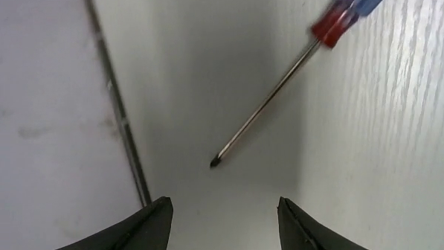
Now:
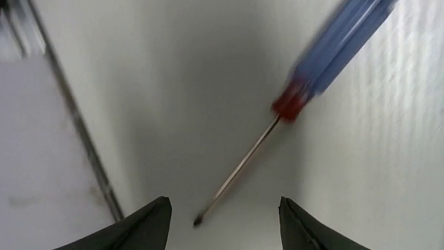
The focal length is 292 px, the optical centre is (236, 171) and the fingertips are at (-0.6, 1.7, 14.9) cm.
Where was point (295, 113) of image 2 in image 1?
[336, 38]
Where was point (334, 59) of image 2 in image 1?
out of view
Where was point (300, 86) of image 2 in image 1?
[343, 8]
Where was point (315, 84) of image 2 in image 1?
[358, 8]
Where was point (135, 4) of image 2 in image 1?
out of view
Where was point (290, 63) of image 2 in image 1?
out of view
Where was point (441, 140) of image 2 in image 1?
out of view
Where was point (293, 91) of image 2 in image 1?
[336, 13]
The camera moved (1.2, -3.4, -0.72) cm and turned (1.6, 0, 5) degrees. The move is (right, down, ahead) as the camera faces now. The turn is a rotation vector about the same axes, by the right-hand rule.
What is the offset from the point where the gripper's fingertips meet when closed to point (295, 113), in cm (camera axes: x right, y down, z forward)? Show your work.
Match in image 1: (336, 38)
Lens distortion: small
Corrected for the turn = (336, 38) rotated by (-1.6, 0, -5) degrees = (323, 40)
Disparity in y = 40 - 113 = -73 px
Pixels from centre = 40 - 171 = -131 px
Depth = (focal length * move down - pixels from centre * move ahead) / disparity = (292 * (-3.4) - (-131) * (-0.72)) / (-73) = (-992.8 - 94.32) / (-73) = -1087.12 / (-73) = 14.9 cm
Right of the camera = (x - centre x) * depth / focal length = (295 - 236) * 14.9 / 292 = 3.0 cm
Down from the camera = (y - centre y) * depth / focal length = (113 - 171) * 14.9 / 292 = -3.0 cm
From the fingertips = (right, down, depth) - fingertips = (3.0, -3.0, 14.9) - (-0.6, 1.7, 14.9) = (3.6, -4.7, 0.0) cm
Is that point where the fingertips would close? no
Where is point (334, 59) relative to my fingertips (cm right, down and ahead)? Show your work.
Match in image 1: out of view, so can't triangulate
Depth ≈ 13.0 cm
Right of the camera = (x - centre x) * depth / focal length = (334 - 236) * 13.0 / 292 = 4.4 cm
Down from the camera = (y - centre y) * depth / focal length = (59 - 171) * 13.0 / 292 = -5.0 cm
From the fingertips = (right, down, depth) - fingertips = (4.4, -5.0, 13.0) - (-0.6, 1.7, 14.9) = (5.0, -6.7, -1.9) cm
Is that point where the fingertips would close? no
